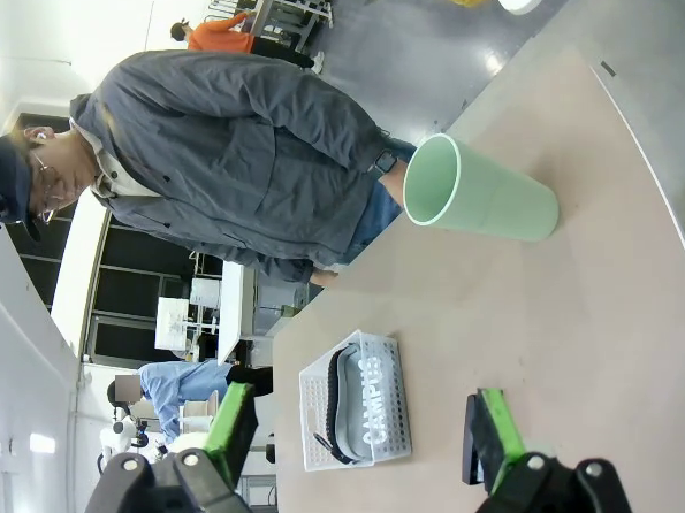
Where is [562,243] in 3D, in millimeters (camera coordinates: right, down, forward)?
(238, -16, 405)

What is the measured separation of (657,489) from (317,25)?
5.050 m

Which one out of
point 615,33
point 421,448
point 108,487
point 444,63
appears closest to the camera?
point 108,487

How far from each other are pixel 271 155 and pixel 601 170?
1.803 ft

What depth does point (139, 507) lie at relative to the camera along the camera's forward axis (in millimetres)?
85

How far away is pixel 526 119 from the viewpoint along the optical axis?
472 millimetres

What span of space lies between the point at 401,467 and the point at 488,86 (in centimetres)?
171.1

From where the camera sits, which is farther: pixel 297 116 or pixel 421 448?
pixel 297 116

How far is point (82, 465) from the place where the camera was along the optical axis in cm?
438.4

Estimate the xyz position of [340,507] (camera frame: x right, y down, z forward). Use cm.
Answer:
(-0.4, 52.7, 76.0)

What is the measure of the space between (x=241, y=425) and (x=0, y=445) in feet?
11.983

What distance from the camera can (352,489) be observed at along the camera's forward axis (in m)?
0.727

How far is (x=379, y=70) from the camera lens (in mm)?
2814

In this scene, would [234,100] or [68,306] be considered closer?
[234,100]

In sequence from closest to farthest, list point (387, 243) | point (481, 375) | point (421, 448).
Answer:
point (481, 375), point (421, 448), point (387, 243)

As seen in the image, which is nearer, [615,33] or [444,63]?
[615,33]

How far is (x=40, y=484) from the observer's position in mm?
2992

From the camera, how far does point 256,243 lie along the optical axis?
2.855ft

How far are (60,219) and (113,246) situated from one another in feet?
3.364

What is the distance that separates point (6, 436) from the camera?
234.9 cm

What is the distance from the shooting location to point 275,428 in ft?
3.902

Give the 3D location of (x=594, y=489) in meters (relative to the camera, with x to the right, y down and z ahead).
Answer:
(0.060, 0.054, 0.074)

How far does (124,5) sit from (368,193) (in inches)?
167.58
